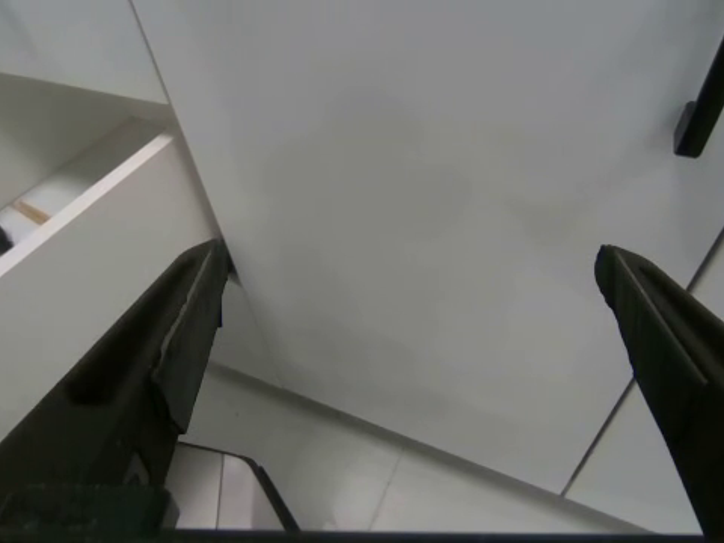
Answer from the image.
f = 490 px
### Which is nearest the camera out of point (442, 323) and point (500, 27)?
Point (500, 27)

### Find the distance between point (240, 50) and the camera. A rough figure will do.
32 centimetres

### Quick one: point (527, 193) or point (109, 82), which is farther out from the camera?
Point (109, 82)

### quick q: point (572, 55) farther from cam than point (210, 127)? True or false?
False

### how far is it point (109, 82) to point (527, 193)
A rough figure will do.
34 centimetres

